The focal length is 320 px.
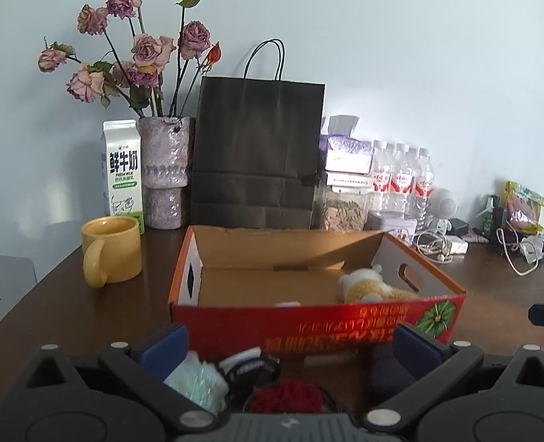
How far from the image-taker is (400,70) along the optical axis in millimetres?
694

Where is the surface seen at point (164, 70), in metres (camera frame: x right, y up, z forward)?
(-0.248, 0.349, 0.654)

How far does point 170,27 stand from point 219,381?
2.446 feet

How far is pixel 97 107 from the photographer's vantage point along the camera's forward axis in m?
0.688

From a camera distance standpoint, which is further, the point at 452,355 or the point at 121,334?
the point at 121,334

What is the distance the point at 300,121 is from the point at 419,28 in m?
0.445

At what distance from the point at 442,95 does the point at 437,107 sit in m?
0.038

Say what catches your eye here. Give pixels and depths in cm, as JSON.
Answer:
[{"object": "brown table", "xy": [57, 295], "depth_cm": 37.9}, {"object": "red cardboard box", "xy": [314, 325], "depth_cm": 29.4}, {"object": "yellow mug", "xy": [110, 249], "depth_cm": 41.2}]

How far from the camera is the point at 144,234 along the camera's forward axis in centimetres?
63.3

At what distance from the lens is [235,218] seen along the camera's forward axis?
0.671m

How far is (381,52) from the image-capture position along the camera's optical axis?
680 mm

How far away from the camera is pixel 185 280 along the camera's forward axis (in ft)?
1.139

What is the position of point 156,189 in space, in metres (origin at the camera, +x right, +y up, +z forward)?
(-0.245, 0.068, 0.648)

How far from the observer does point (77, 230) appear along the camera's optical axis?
0.774m

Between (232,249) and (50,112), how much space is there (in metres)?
0.665

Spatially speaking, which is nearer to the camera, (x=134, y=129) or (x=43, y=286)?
(x=43, y=286)

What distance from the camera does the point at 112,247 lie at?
41.3 cm

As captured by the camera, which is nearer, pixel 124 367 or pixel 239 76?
pixel 124 367
